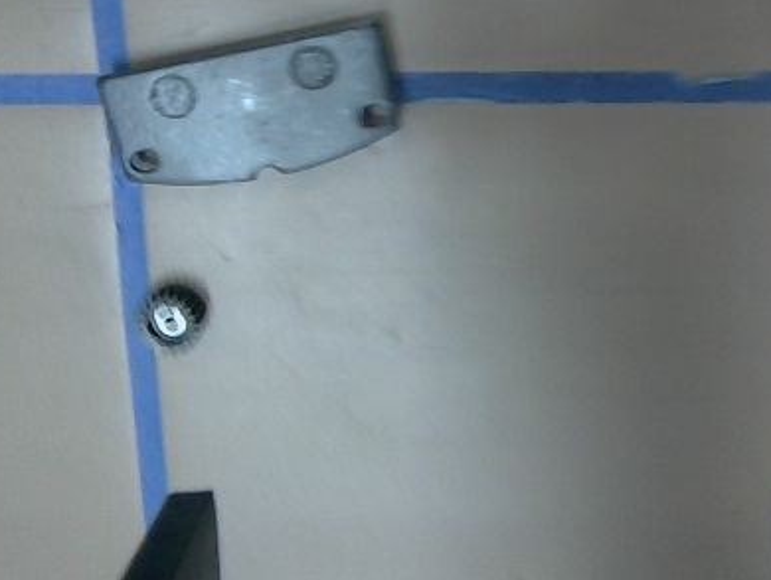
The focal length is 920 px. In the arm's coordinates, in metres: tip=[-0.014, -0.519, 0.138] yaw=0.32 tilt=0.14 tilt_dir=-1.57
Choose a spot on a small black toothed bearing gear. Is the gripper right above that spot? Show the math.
Small black toothed bearing gear: at (174, 311)
Spot straight below the gripper: (479, 241)
Error right in the image ≈ -0.102 m
Error up in the image ≈ -0.022 m
Image right, in the arm's axes = (cos(yaw), sin(yaw)) = (cos(0.32), sin(0.32)) = (0.949, 0.315)
Image up, in the arm's axes = (-sin(yaw), cos(yaw)) = (-0.315, 0.949)
Move = error right * image right + error up * image up = -0.102 * (0.949, 0.315) + (-0.022) * (-0.315, 0.949) = (-0.090, -0.053) m
New position = tip + move = (-0.014, -0.519) + (-0.090, -0.053) = (-0.104, -0.572) m
Length of the move = sqrt((-0.090)^2 + (-0.053)^2) = 0.104 m
Lined up (within 0.02 m)? 0.104 >= 0.02, so no
